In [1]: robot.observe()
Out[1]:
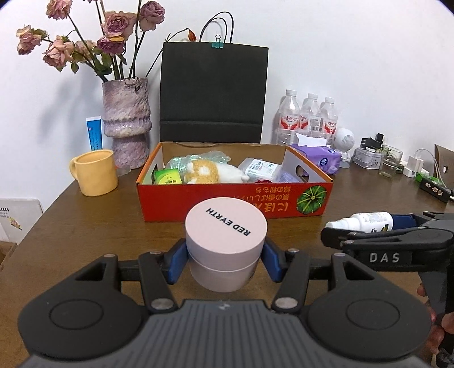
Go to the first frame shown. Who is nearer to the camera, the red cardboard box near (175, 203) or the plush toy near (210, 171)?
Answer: red cardboard box
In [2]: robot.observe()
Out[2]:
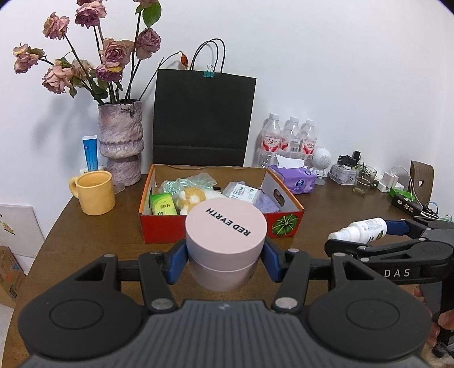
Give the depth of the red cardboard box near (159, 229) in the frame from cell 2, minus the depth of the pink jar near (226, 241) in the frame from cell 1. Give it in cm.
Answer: 25.2
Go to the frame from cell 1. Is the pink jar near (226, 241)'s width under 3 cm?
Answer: no
